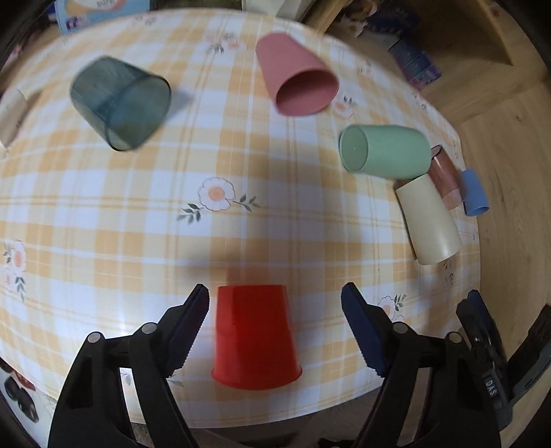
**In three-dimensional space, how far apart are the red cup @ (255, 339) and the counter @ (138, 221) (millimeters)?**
128 millimeters

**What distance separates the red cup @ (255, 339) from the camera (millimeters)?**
112 millimeters

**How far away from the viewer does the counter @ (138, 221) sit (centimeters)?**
14.8 centimeters

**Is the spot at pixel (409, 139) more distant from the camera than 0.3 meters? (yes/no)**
no

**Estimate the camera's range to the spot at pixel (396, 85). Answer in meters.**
0.340 meters

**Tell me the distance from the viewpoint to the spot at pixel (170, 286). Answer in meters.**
0.149 meters

